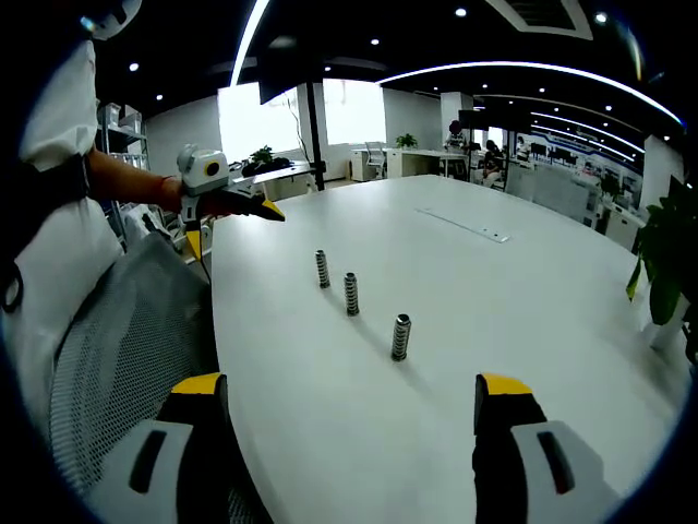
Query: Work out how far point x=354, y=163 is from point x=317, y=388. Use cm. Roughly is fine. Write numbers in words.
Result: Five hundred twenty-two centimetres
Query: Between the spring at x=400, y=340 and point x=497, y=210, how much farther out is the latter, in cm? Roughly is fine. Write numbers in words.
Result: Forty-four centimetres
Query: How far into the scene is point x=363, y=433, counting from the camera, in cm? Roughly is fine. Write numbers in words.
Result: Sixteen centimetres
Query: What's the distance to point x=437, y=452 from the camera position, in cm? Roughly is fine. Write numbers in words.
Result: Fourteen centimetres
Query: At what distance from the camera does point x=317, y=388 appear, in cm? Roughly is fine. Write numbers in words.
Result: Twenty-one centimetres
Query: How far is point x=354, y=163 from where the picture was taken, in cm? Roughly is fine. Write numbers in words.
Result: Four hundred seventy-seven centimetres
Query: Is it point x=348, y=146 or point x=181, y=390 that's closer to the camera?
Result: Point x=181, y=390
